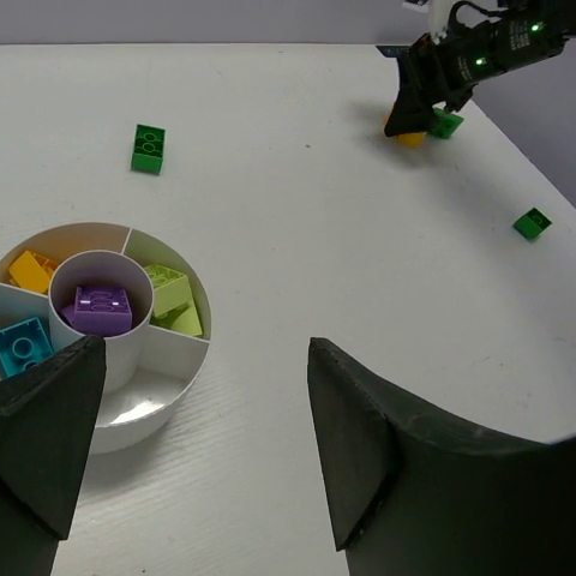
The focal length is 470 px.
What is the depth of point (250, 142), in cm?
57.7
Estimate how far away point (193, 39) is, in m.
0.65
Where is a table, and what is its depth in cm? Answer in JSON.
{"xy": [255, 240], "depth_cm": 49.4}
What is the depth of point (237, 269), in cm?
46.8
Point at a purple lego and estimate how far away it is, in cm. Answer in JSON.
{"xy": [101, 307], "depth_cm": 27.5}
